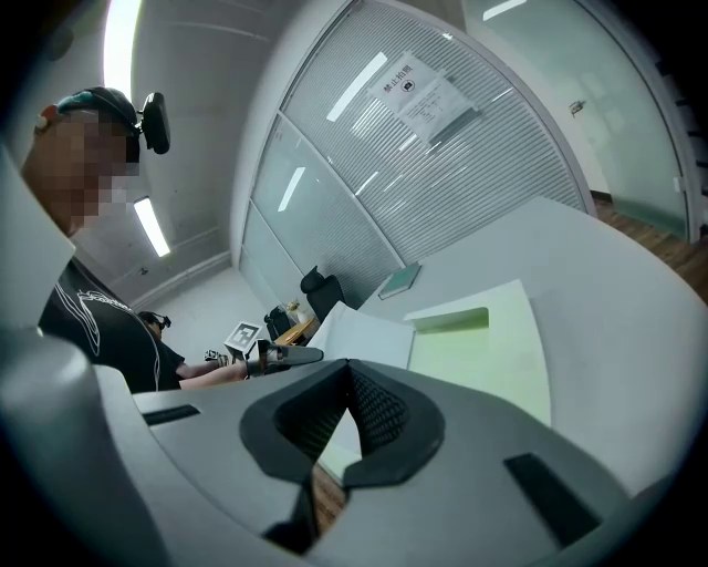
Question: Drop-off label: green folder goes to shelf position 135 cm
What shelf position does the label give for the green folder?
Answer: The label gives a shelf position of 135 cm.

Question: Estimate how far from the lens point <495, 336> is. (Unit: cm)
Answer: 16.2 cm.

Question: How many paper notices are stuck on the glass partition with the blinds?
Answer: There is one paper notice on the partition.

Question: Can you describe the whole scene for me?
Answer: My gripper is over a pale table with a white sheet-like item and a pale green, folder-like item on it, and a small green book or notebook lies further back. A person in a black T-shirt with a device strapped to their head stands on the left, and another person is partly visible behind them. Behind the table is a glass partition with blinds and a paper notice, with a frosted glass door to the right.

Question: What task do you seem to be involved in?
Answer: Handling papers or folders on a table

